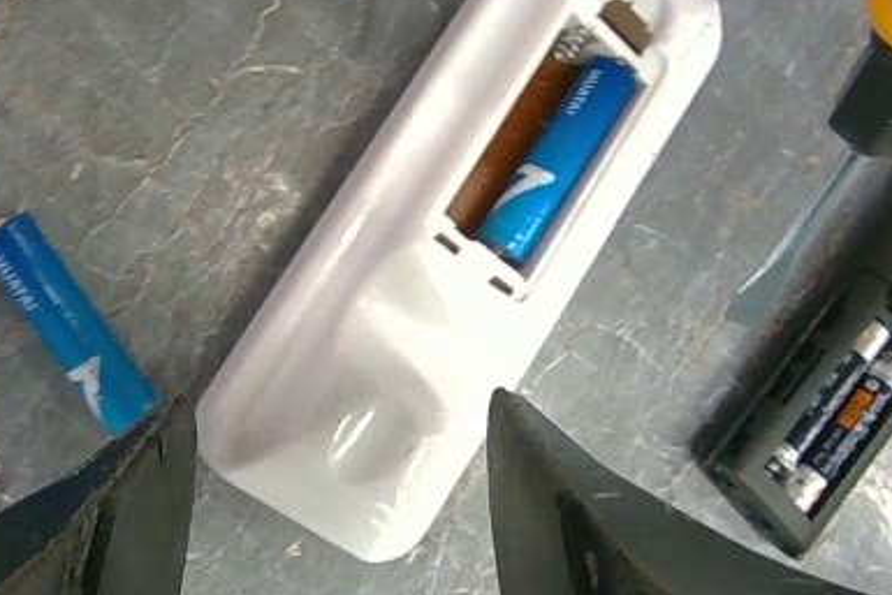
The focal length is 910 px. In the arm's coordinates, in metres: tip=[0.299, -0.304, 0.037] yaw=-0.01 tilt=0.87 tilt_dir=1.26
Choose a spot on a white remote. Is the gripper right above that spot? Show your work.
White remote: at (395, 371)
Going straight down, the gripper lands at: (303, 403)
Error right in the picture ≈ 0.016 m
Error up in the picture ≈ 0.005 m
Picture right, in the arm's axes = (cos(yaw), sin(yaw)) = (cos(-0.01), sin(-0.01)) = (1.000, -0.010)
Picture up, in the arm's axes = (-sin(yaw), cos(yaw)) = (0.010, 1.000)
Move = error right * picture right + error up * picture up = 0.016 * (1.000, -0.010) + 0.005 * (0.010, 1.000) = (0.016, 0.005) m
Goal = tip + move = (0.299, -0.304) + (0.016, 0.005) = (0.315, -0.299) m
Length of the move = sqrt(0.016^2 + 0.005^2) = 0.017 m
Lined up (within 0.02 m)? 0.017 < 0.02, so yes
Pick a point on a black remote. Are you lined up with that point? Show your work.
Black remote: at (860, 406)
Going straight down, the gripper lands at: (303, 403)
Error right in the picture ≈ 0.137 m
Error up in the picture ≈ -0.010 m
Picture right, in the arm's axes = (cos(yaw), sin(yaw)) = (cos(-0.01), sin(-0.01)) = (1.000, -0.010)
Picture up, in the arm's axes = (-sin(yaw), cos(yaw)) = (0.010, 1.000)
Move = error right * picture right + error up * picture up = 0.137 * (1.000, -0.010) + (-0.010) * (0.010, 1.000) = (0.137, -0.011) m
Goal = tip + move = (0.299, -0.304) + (0.137, -0.011) = (0.436, -0.315) m
Length of the move = sqrt(0.137^2 + (-0.011)^2) = 0.137 m
Lined up (within 0.02 m)? 0.137 >= 0.02, so no
